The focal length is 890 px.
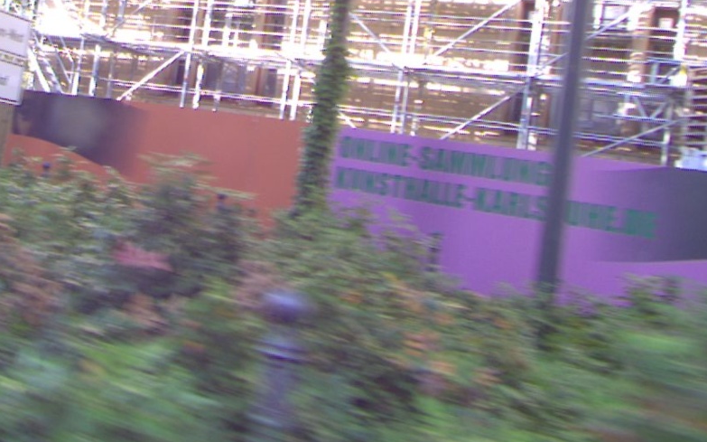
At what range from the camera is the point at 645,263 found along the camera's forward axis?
8748mm

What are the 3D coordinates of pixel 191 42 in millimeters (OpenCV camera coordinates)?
(-3733, -3960, 20134)

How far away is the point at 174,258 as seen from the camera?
4.52 meters

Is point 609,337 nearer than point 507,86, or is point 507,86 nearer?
point 609,337

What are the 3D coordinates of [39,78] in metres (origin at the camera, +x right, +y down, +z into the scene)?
(-9.07, -3.93, 24.55)

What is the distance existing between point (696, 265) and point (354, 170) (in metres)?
3.23

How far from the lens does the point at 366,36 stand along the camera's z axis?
71.1 ft

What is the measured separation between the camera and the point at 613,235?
8.82m

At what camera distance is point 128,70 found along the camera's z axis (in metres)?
23.7

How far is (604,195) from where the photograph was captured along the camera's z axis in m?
8.85

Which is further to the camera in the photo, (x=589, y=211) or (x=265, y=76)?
(x=265, y=76)

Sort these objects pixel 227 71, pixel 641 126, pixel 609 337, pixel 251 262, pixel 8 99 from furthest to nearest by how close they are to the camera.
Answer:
pixel 227 71
pixel 641 126
pixel 8 99
pixel 609 337
pixel 251 262

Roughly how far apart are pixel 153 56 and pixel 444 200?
15417 millimetres

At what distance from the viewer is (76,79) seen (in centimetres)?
2026

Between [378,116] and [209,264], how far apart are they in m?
17.7

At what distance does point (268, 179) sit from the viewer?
32.6 feet

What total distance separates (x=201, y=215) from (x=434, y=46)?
57.1ft

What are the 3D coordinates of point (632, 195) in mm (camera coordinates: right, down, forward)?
(2478, -252, 8791)

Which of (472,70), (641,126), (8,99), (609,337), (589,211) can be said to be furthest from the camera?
(641,126)

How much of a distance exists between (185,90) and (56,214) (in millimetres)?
14224

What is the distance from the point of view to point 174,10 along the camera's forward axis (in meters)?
23.4

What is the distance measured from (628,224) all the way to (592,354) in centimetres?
201

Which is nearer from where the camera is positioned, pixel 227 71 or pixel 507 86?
pixel 507 86
